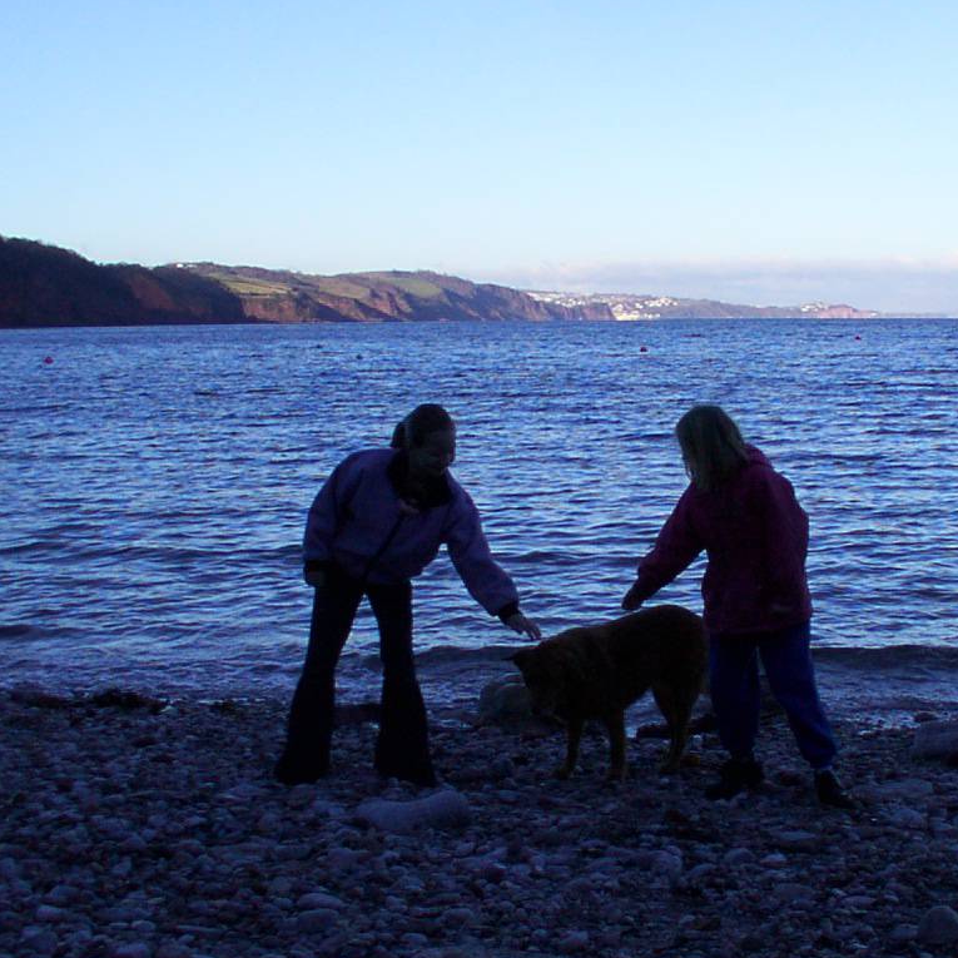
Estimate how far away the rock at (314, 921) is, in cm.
480.9
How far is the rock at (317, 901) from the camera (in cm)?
500.0
